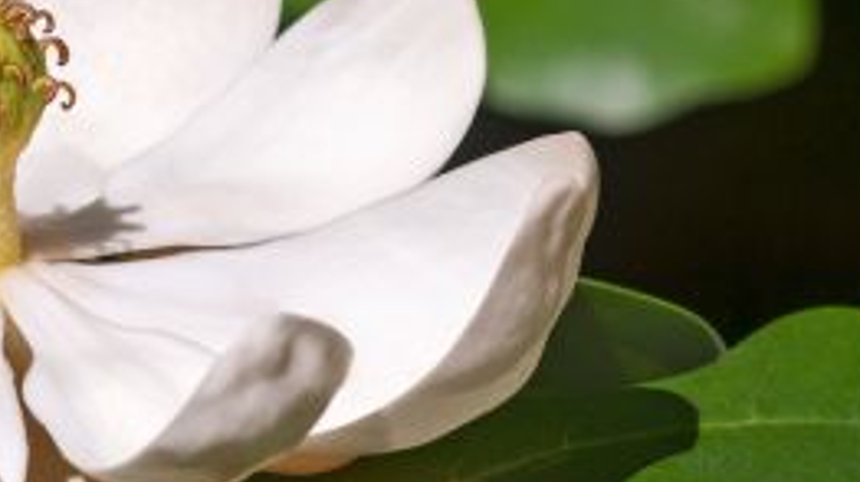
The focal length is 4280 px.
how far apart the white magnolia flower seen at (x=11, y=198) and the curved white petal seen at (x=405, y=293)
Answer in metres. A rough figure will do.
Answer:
0.03 m
